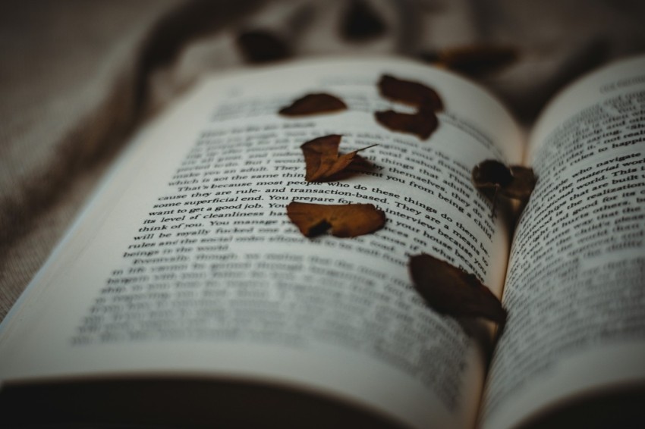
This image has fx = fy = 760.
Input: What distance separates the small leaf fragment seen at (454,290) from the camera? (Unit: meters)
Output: 0.210
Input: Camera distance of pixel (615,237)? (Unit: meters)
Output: 0.210
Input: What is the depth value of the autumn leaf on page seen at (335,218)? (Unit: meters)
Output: 0.220
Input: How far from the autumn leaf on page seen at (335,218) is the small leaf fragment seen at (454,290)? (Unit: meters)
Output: 0.039
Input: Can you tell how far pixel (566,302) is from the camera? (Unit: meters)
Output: 0.202
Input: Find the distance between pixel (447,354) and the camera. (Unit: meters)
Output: 0.202
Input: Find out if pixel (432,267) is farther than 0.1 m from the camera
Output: yes
